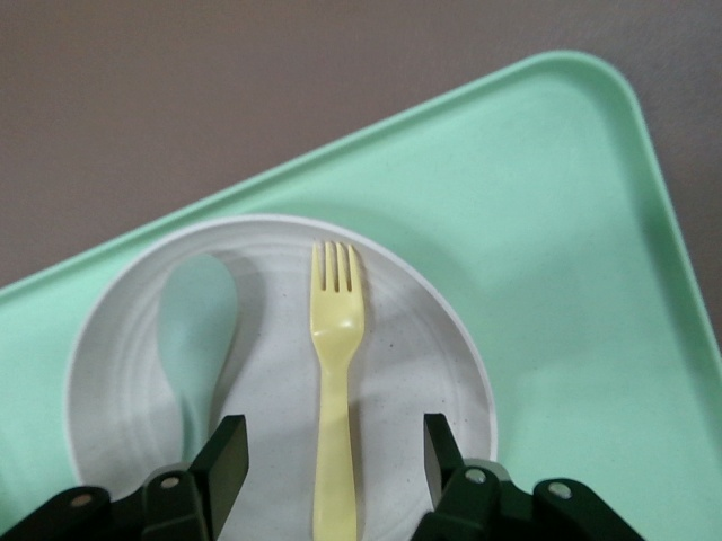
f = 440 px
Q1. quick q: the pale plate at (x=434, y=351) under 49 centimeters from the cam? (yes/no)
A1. yes

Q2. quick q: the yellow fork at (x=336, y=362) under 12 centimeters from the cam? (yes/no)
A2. no

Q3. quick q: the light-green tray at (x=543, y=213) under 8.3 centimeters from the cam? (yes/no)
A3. no

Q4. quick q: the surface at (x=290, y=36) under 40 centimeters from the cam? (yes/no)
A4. yes

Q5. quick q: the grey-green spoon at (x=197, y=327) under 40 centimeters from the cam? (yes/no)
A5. yes

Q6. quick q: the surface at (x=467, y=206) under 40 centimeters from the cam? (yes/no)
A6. yes

